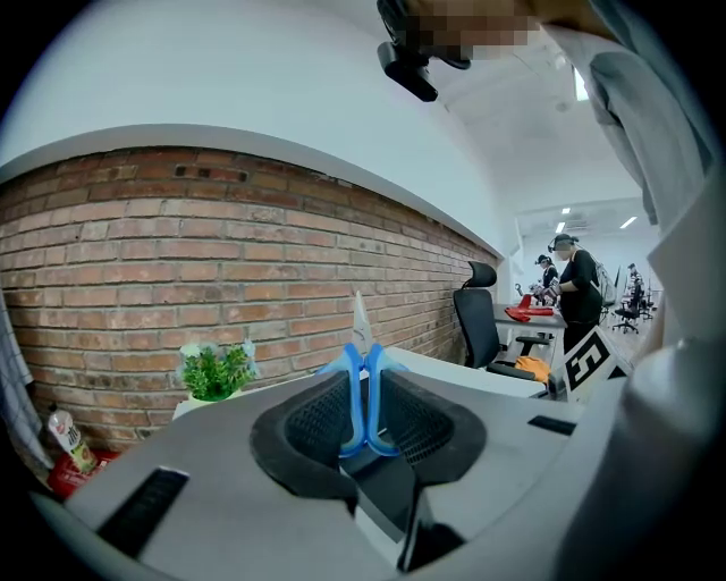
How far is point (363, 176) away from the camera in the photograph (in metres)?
0.571

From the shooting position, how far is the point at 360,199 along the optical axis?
2.282 ft

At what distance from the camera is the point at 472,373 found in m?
0.467

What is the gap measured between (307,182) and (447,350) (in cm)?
135.6

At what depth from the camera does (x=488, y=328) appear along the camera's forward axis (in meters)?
1.078

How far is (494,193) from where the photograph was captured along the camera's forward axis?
76.33 inches

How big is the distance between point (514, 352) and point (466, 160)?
8.951ft

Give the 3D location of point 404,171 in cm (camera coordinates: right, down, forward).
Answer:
(16.4, -50.7, 65.7)

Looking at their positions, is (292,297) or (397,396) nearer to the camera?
(397,396)

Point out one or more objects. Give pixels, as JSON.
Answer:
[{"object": "scissors", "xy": [359, 330]}]

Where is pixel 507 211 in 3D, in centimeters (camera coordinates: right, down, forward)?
(240.4, -130.0, 229.6)

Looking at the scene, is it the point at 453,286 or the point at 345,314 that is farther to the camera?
the point at 453,286

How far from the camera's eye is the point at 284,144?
37.7 centimetres

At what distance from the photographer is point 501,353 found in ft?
7.330

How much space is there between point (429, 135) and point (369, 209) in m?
0.738

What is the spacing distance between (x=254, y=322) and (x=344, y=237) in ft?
1.423

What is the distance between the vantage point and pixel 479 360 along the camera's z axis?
0.941 meters

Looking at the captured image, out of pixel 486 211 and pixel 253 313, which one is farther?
pixel 486 211
